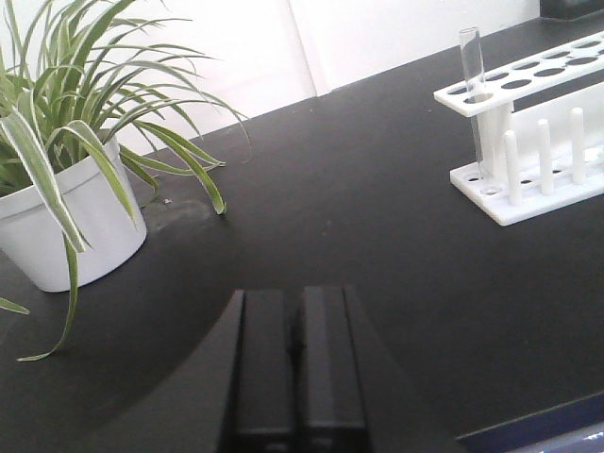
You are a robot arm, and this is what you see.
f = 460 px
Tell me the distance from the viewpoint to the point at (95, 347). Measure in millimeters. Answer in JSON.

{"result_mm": 408}

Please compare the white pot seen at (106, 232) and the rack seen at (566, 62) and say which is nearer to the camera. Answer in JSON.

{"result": "rack"}

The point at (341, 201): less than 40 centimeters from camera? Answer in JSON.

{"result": false}

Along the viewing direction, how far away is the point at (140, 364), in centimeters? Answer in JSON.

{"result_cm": 36.9}

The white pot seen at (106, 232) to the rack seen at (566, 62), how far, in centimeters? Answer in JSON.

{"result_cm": 47.1}

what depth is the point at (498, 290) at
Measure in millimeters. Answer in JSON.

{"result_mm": 321}

